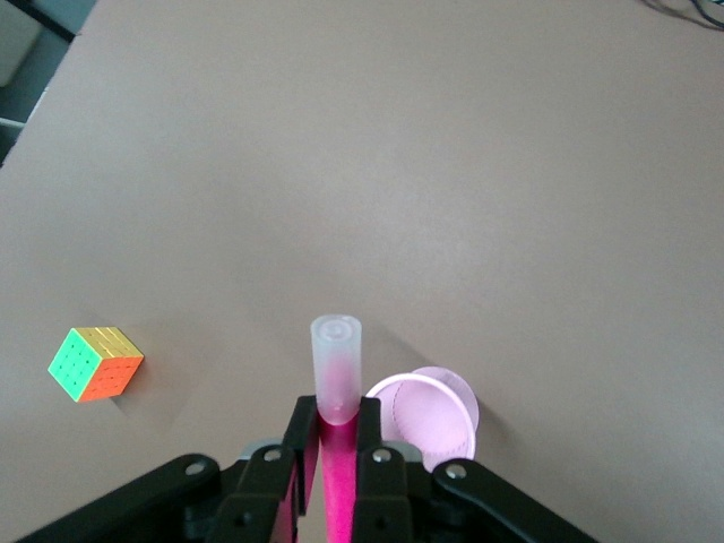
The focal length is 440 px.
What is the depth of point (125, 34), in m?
0.586
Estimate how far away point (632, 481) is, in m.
0.356
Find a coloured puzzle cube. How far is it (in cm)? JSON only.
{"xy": [96, 361], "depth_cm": 47.2}
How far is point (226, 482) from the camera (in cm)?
11.4
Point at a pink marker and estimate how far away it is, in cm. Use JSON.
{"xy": [335, 333], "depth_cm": 13.4}
